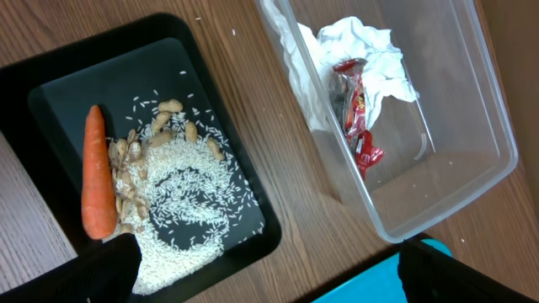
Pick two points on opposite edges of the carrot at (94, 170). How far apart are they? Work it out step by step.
Physical span ≈ 12.7 cm
Edge pixels: (88, 113), (102, 238)
Span in the image = √((102 − 88)² + (238 − 113)²) = 126 px
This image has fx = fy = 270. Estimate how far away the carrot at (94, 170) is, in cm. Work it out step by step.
Depth = focal length × physical span ÷ span in the image = 270 × 12.7 ÷ 126 = 27.2 cm
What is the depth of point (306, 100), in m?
0.324
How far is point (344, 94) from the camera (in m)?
0.299
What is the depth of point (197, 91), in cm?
30.8
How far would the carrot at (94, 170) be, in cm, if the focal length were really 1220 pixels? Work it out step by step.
Depth = focal length × physical span ÷ span in the image = 1220 × 12.7 ÷ 126 = 123.0 cm
